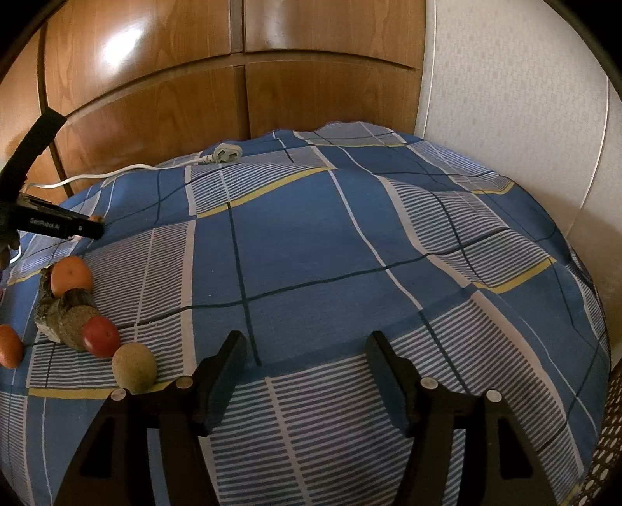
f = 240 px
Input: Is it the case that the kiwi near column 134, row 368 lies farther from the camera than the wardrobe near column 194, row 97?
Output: No
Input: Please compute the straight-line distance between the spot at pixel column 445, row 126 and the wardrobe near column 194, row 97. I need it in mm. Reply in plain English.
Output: The actual distance between the spot at pixel column 445, row 126 and the wardrobe near column 194, row 97 is close to 486 mm.
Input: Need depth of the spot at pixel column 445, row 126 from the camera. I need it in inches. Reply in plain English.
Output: Looking through the camera, the spot at pixel column 445, row 126 is about 14.7 in away.
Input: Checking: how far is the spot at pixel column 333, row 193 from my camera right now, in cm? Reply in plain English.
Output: In this image, the depth of the spot at pixel column 333, row 193 is roughly 19.1 cm.
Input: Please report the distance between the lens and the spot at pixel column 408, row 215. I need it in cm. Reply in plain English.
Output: The spot at pixel column 408, row 215 is at a depth of 17.9 cm.
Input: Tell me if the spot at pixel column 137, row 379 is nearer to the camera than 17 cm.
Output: Yes
